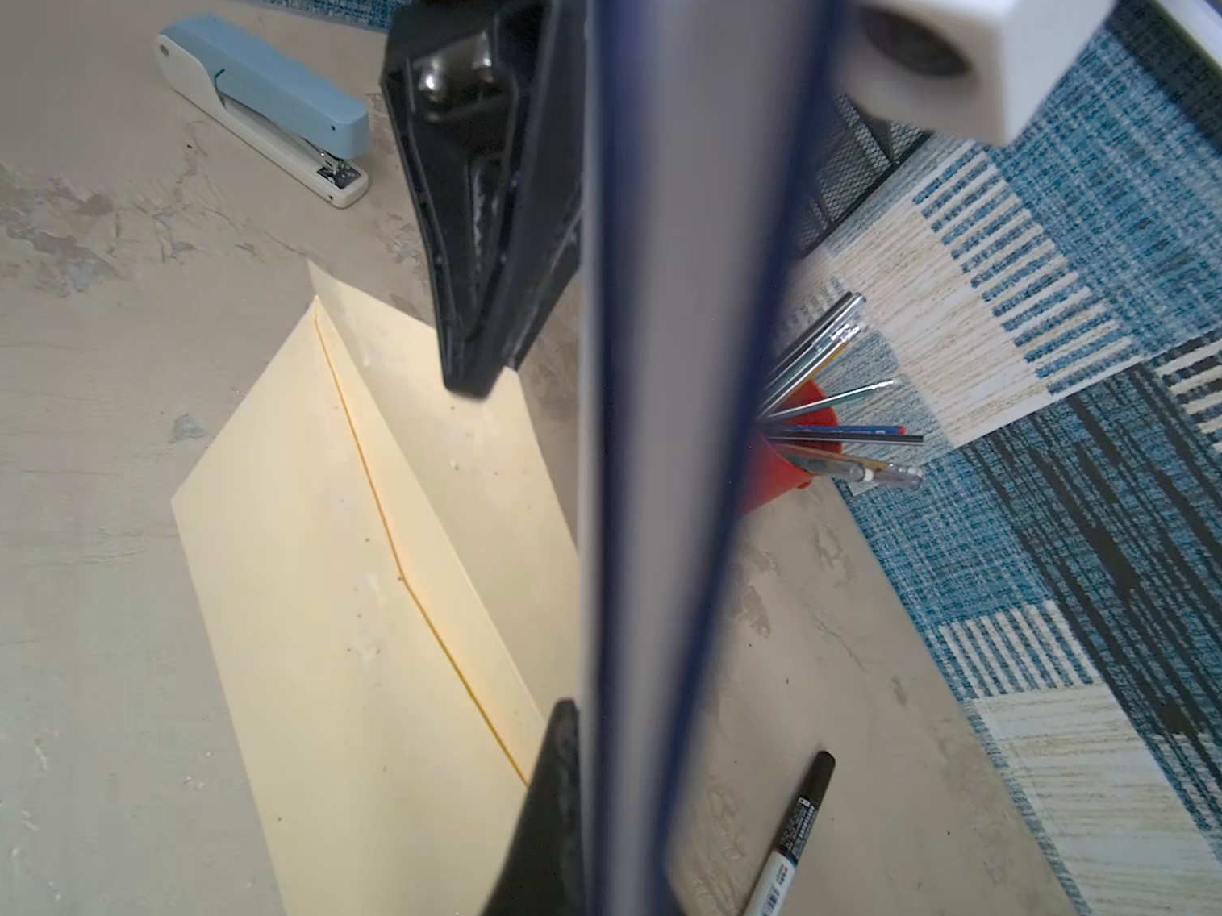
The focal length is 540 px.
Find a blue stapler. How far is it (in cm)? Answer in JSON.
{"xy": [267, 111], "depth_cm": 39.6}
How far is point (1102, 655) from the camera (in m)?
0.463
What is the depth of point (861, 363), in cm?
57.9
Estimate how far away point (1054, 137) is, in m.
0.432
